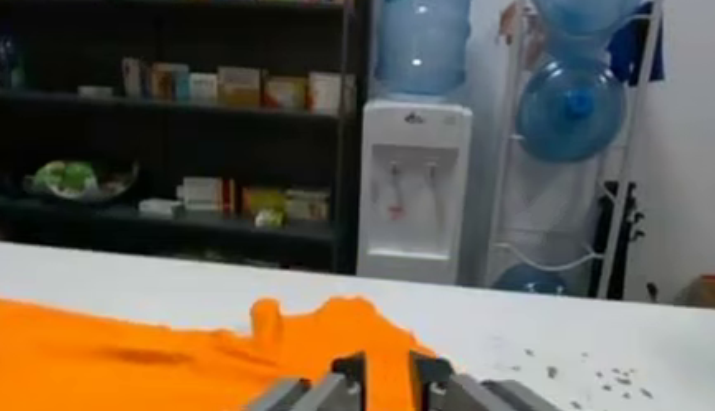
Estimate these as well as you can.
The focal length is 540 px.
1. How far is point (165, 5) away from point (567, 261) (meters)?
1.60 m
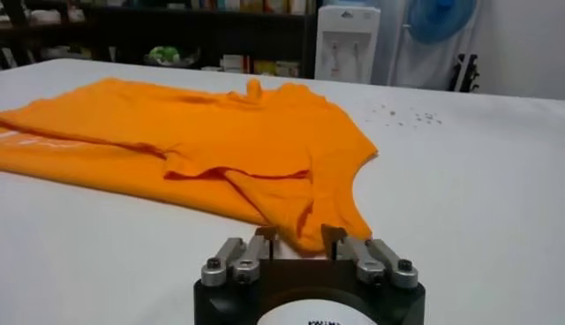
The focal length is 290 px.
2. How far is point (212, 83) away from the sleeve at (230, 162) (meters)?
0.34 m
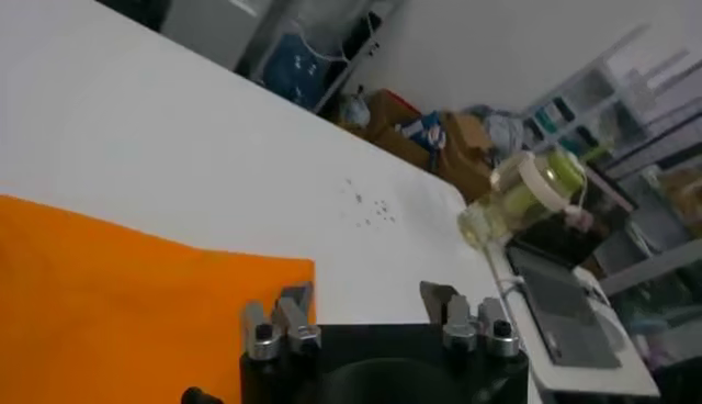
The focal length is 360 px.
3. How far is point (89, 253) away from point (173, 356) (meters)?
0.10 m
